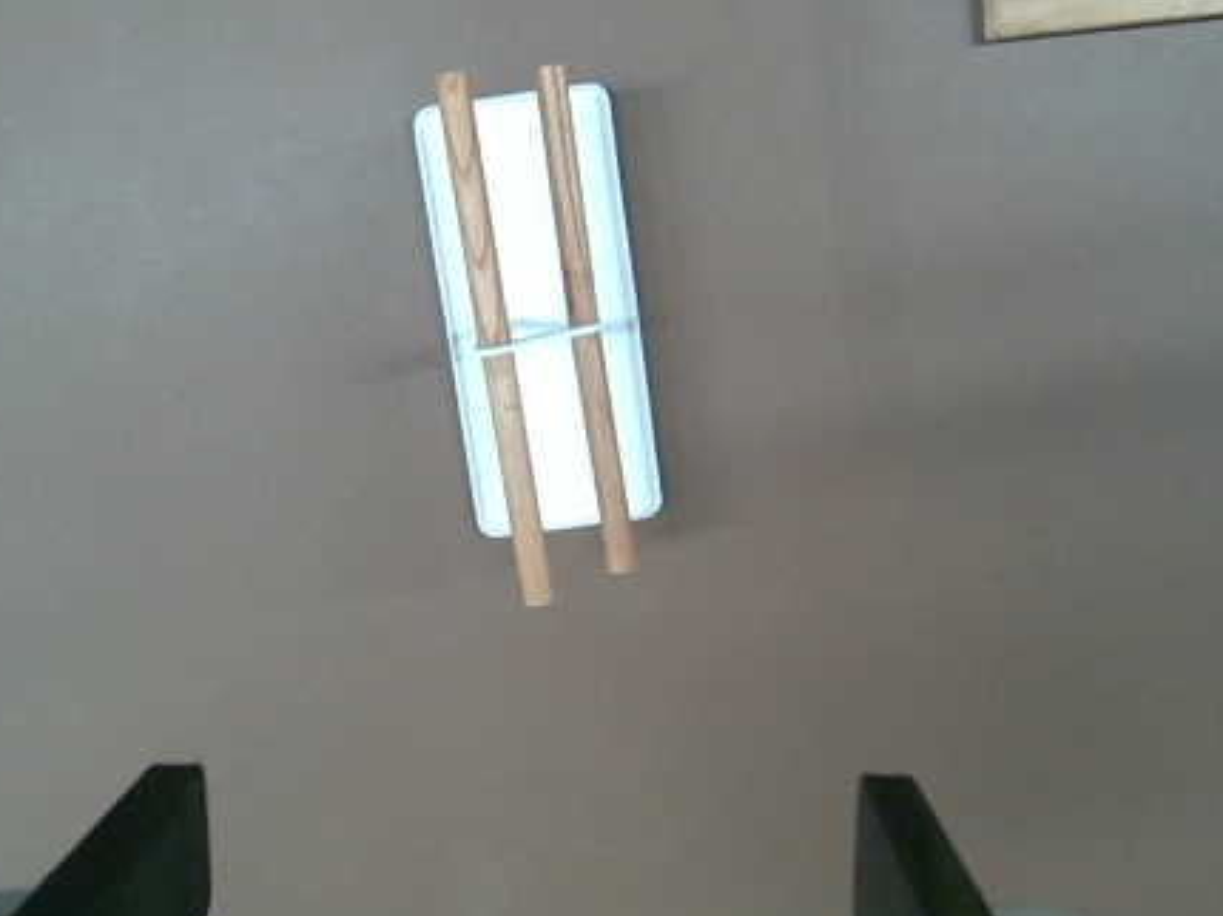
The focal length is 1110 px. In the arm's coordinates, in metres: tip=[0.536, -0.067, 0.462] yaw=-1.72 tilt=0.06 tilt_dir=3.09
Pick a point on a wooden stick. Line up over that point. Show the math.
Wooden stick: pixel (553, 81)
Going straight down, the gripper lands at: (579, 422)
Error right in the image ≈ -0.006 m
Error up in the image ≈ 0.163 m
Image right, in the arm's axes = (cos(yaw), sin(yaw)) = (cos(-1.72), sin(-1.72)) = (-0.149, -0.989)
Image up, in the arm's axes = (-sin(yaw), cos(yaw)) = (0.989, -0.149)
Move = error right * image right + error up * image up = -0.006 * (-0.149, -0.989) + 0.163 * (0.989, -0.149) = (0.162, -0.018) m
New position = tip + move = (0.536, -0.067) + (0.162, -0.018) = (0.698, -0.085) m
Distance to move = sqrt(0.162^2 + (-0.018)^2) = 0.163 m
Lined up before moving (within 0.02 m)? 0.163 >= 0.02, so no
